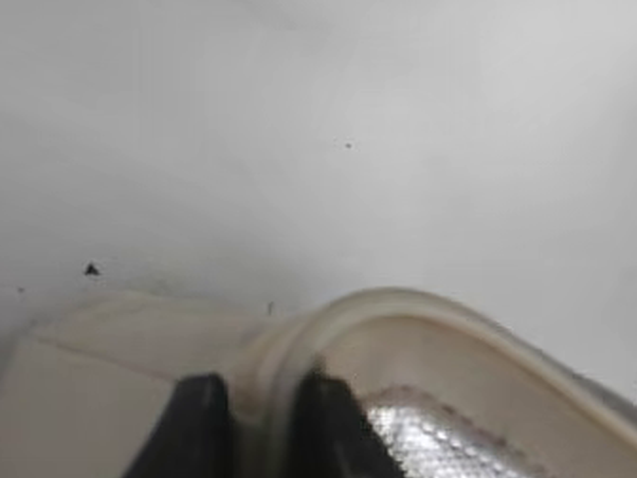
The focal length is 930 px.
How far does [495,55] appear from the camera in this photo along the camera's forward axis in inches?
12.94

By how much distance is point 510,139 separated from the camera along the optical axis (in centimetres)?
32.8

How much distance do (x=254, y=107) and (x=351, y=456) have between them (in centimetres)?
20.4

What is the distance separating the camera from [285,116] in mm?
294

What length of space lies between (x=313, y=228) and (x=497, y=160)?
74 mm

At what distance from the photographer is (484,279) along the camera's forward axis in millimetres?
319

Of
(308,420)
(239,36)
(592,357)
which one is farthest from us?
(592,357)

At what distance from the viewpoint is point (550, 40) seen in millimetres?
339

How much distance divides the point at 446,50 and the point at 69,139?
0.437 ft

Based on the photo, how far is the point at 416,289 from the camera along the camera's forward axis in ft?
1.007

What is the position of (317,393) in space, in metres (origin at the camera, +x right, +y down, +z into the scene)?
(0.000, 0.018, 0.112)

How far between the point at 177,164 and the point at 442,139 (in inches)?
3.68

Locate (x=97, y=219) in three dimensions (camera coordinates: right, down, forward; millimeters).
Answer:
(-64, -6, 266)

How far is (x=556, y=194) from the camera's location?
0.334m

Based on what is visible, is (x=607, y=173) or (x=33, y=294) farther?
(x=607, y=173)

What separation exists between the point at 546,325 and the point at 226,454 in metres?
0.245

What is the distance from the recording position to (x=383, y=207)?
0.305 meters

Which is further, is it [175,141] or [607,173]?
[607,173]

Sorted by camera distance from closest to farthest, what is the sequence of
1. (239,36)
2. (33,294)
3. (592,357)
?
(33,294), (239,36), (592,357)

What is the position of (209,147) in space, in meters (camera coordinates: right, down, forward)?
(-0.033, -0.028, 0.282)

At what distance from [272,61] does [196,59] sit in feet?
0.083

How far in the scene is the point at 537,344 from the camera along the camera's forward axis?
32.6 centimetres

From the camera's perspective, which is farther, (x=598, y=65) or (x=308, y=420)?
(x=598, y=65)
